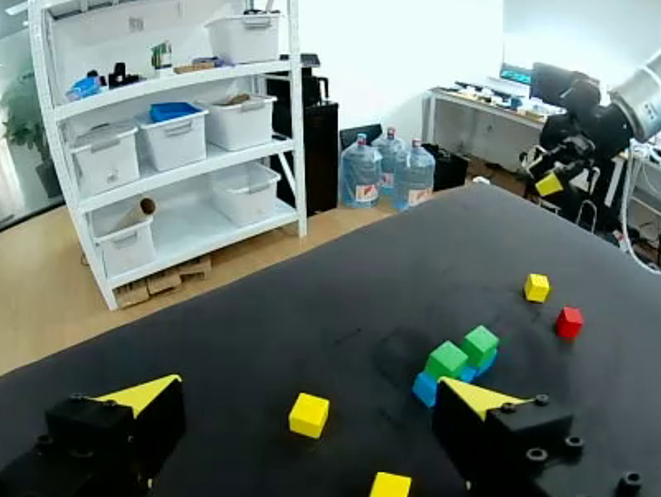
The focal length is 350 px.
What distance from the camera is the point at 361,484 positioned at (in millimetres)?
263

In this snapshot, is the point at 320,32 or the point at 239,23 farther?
the point at 320,32

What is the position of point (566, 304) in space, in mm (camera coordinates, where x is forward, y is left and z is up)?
(461, -381, -87)

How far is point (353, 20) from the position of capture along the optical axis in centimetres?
201.2

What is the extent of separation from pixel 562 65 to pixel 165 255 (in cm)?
340.9

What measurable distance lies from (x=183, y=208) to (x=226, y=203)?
1.137 ft

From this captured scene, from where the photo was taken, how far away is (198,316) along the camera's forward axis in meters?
0.439

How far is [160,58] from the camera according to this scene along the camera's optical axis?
1207 mm

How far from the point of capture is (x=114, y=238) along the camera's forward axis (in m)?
1.323

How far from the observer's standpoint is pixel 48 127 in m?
0.942

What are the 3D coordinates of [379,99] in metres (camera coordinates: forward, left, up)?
(2.469, -0.389, 1.132)

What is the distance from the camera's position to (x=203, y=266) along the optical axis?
1680mm

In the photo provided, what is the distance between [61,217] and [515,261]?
3098mm

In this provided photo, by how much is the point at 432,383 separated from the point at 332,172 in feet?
6.329

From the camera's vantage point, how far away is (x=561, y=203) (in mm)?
1422

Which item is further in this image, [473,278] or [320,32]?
[320,32]

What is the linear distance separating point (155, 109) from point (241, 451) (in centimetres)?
156.4

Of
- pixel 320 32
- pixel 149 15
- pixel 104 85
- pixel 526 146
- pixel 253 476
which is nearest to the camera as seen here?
pixel 253 476

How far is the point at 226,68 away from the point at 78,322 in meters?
1.397

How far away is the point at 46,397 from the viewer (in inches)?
11.55

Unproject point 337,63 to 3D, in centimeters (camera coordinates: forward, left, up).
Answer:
(211.6, -6.1, 124.8)

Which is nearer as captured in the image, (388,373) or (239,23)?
(388,373)

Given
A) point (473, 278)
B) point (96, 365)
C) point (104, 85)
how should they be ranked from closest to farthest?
point (96, 365), point (473, 278), point (104, 85)
